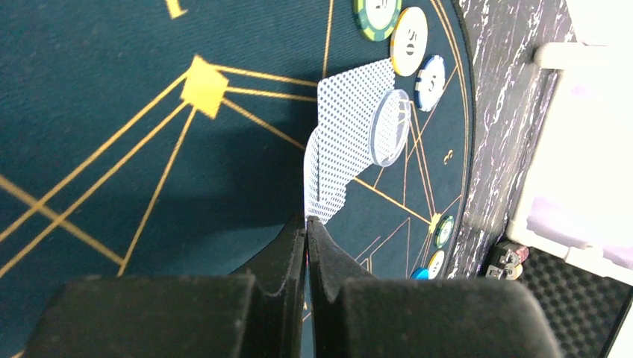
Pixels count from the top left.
Given the spot at <126, 179> and the spot at <507, 57>, return the one farther from the camera.
=> The spot at <507, 57>
From the spot at <101, 116>, how far is the spot at <507, 57>?
=> 412 millimetres
Which has more distance from the camera: the spot at <283, 203> or the spot at <97, 23>?
=> The spot at <283, 203>
What distance separates the spot at <283, 203> from the spot at <526, 268>?
=> 839 millimetres
the depth at the spot at <526, 268>?
=> 777 millimetres
Estimate, in the real 3D scene, the distance from the spot at <151, 102> to the spot at <97, 23>.
=> 26 millimetres
